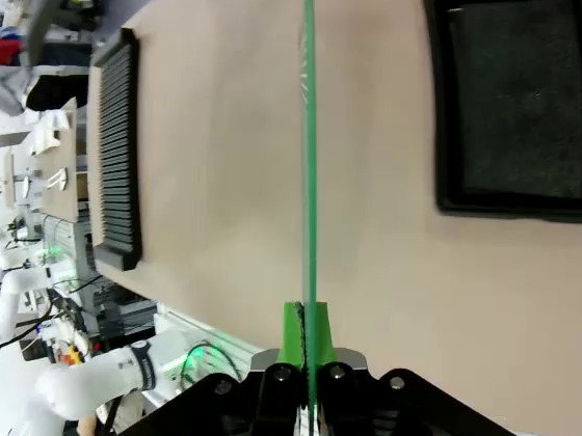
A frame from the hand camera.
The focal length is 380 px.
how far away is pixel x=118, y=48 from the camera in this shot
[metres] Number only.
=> 0.65
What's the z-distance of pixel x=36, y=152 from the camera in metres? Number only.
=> 2.01
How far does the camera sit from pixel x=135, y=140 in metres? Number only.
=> 0.67
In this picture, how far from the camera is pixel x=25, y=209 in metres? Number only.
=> 3.09
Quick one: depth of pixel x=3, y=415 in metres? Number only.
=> 3.08
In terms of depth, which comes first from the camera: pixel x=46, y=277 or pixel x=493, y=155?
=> pixel x=493, y=155
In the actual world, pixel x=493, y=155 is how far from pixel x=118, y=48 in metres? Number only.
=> 0.71
